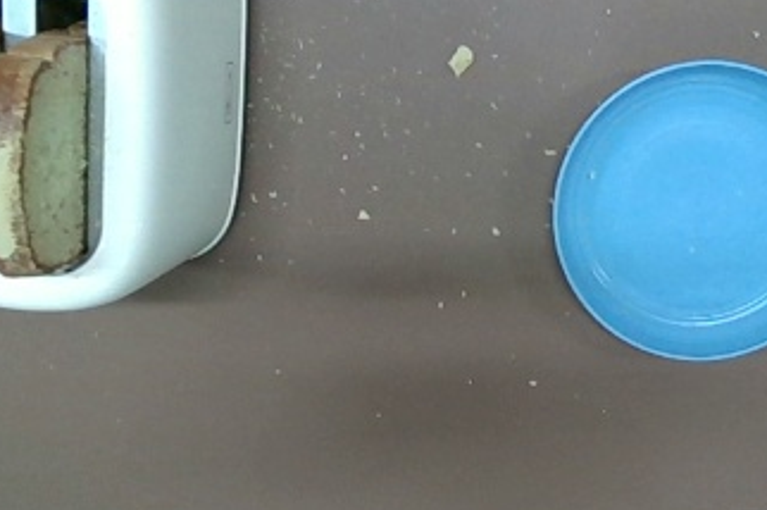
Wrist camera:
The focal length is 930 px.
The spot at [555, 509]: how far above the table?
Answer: roughly 0 inches
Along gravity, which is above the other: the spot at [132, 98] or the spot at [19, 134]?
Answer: the spot at [19, 134]
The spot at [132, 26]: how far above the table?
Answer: roughly 6 inches
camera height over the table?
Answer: roughly 24 inches
